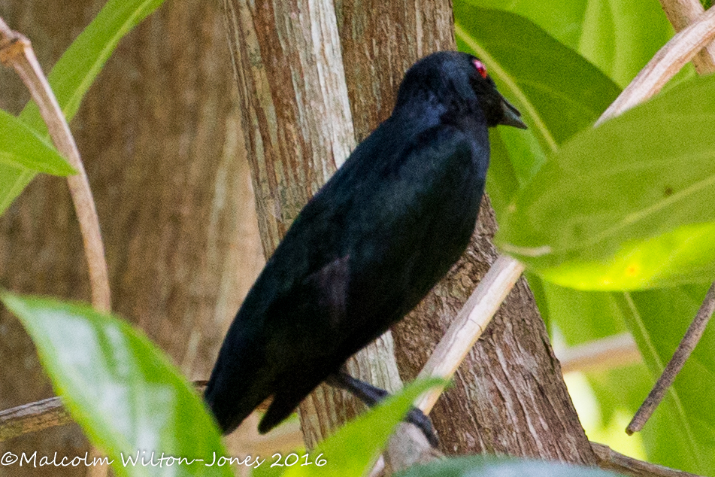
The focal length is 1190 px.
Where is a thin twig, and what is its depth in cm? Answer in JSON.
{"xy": [469, 324], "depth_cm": 49.5}
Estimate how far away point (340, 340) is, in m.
0.515
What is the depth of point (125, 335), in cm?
37.4
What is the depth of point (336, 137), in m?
0.582
